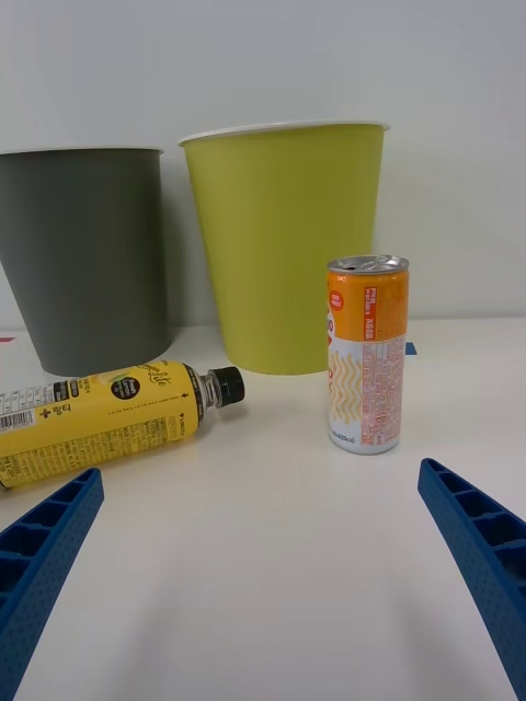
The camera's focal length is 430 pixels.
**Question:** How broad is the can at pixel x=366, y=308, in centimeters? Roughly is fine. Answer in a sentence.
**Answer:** A gripper closing on the can at pixel x=366, y=308 needs an opening of about 5 centimeters.

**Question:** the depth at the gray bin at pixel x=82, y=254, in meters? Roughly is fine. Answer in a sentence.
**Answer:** The gray bin at pixel x=82, y=254 is at a depth of 0.43 meters.

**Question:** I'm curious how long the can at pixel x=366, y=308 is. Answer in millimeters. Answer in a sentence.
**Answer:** Judging from the image, the can at pixel x=366, y=308 is about 141 millimeters long.

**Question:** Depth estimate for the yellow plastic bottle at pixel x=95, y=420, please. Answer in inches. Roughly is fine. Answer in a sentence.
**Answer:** Along the camera's viewing axis, the yellow plastic bottle at pixel x=95, y=420 is 12 inches out.

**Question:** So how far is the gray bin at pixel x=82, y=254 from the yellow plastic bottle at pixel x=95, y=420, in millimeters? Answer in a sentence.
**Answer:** A straight line from the gray bin at pixel x=82, y=254 to the yellow plastic bottle at pixel x=95, y=420 would be 210 millimeters long.

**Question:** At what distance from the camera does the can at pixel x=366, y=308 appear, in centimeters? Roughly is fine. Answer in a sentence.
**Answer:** The distance from the camera to the can at pixel x=366, y=308 is 26 centimeters.

